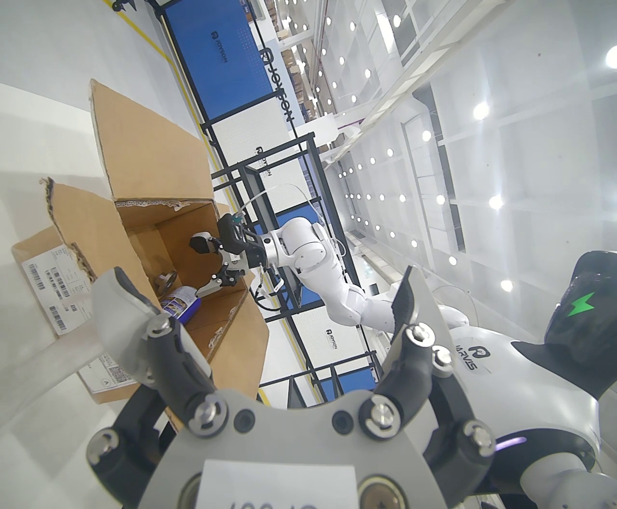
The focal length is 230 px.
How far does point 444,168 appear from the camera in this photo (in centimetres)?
463.1

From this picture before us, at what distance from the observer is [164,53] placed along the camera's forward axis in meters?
2.493

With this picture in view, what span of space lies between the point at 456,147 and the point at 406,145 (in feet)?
3.557

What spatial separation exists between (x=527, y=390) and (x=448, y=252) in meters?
5.823

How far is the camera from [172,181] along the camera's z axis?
0.343 metres

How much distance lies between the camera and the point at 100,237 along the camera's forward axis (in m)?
0.170

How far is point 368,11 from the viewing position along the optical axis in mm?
3950

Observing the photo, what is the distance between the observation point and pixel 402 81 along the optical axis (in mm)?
4041

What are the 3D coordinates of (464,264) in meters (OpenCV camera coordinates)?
(3.723, 0.123, 4.934)

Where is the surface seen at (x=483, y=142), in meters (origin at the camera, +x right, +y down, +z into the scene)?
(3.325, -2.047, 3.860)

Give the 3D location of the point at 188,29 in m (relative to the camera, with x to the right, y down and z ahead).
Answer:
(-1.313, -2.822, 2.633)

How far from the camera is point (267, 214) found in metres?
1.247

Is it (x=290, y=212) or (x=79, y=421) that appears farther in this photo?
(x=290, y=212)

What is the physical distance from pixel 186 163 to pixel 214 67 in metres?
3.329

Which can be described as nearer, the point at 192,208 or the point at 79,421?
the point at 79,421

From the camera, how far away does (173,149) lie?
355mm

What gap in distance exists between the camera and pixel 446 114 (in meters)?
4.235

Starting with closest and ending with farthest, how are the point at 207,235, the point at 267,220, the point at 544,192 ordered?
the point at 207,235 → the point at 267,220 → the point at 544,192

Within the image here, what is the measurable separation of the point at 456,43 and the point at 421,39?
57.7cm

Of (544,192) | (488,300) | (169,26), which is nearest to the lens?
(169,26)

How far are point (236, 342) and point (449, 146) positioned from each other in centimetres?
560.4

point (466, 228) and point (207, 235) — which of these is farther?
point (466, 228)

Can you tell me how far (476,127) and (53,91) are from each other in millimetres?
5488
